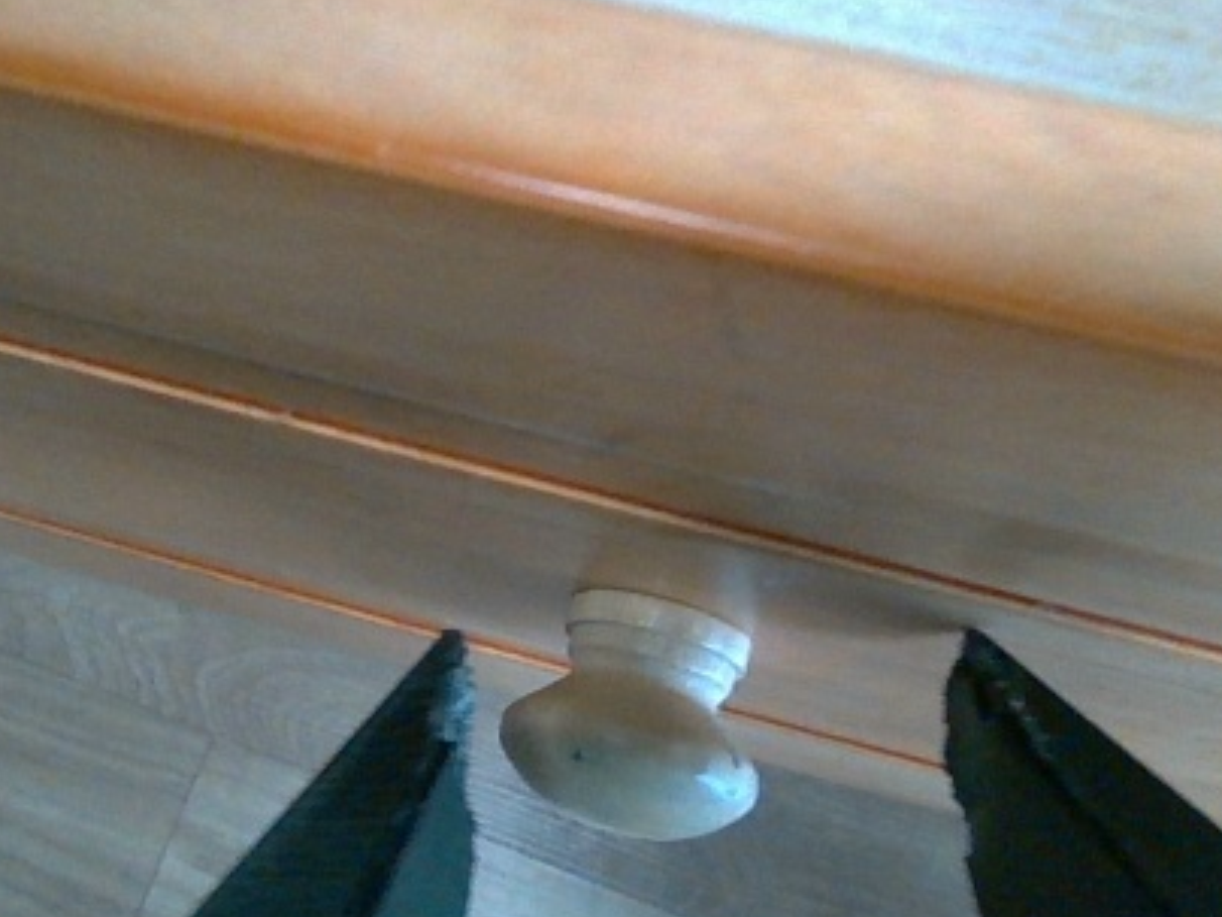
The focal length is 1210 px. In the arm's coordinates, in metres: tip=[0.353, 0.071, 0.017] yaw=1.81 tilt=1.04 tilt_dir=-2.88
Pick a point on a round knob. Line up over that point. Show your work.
Round knob: at (627, 746)
Going straight down, the gripper lands at: (682, 688)
Gap right in the picture: about -0.004 m
Gap up in the picture: about -0.005 m
Picture right, in the arm's axes = (cos(yaw), sin(yaw)) = (cos(1.81), sin(1.81)) = (-0.237, 0.972)
Picture up, in the arm's axes = (-sin(yaw), cos(yaw)) = (-0.972, -0.237)
Move = gap right * picture right + gap up * picture up = -0.004 * (-0.237, 0.972) + (-0.005) * (-0.972, -0.237) = (0.006, -0.003) m
New position = tip + move = (0.353, 0.071) + (0.006, -0.003) = (0.359, 0.068) m
Distance to move = sqrt(0.006^2 + (-0.003)^2) = 0.007 m
Lined up to begin with (within 0.02 m)? 0.007 < 0.02, so yes
